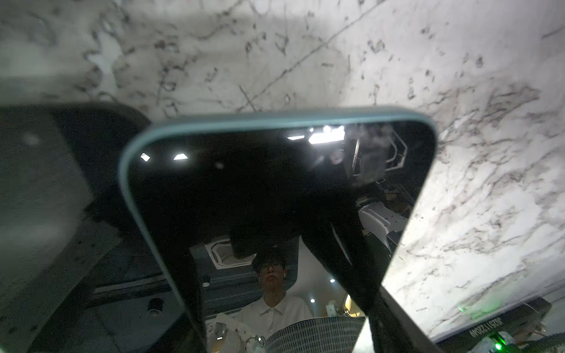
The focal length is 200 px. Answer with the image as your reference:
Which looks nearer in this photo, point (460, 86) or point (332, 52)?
point (332, 52)

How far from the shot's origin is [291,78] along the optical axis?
74mm

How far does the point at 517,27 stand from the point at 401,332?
5.30 inches

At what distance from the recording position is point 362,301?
0.083 m

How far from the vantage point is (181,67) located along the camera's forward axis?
6.3 centimetres

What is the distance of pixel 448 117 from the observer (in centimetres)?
10.0

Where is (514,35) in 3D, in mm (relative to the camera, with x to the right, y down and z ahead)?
(104, -64, 92)

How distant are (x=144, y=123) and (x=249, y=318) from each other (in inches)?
3.62

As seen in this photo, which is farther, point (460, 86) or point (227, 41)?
point (460, 86)

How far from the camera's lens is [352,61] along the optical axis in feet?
0.254

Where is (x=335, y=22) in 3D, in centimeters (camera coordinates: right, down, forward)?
(1.6, -5.3, 7.1)

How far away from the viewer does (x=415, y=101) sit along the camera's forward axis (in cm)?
9.1

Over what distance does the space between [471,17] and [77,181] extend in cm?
15.7

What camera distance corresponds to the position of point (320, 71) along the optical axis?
7.5cm

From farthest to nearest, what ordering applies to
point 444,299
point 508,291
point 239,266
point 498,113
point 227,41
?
1. point 508,291
2. point 444,299
3. point 498,113
4. point 239,266
5. point 227,41

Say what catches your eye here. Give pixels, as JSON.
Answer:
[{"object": "pale blue case", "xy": [275, 183]}]

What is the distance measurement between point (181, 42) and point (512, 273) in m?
0.310

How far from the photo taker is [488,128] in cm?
11.1
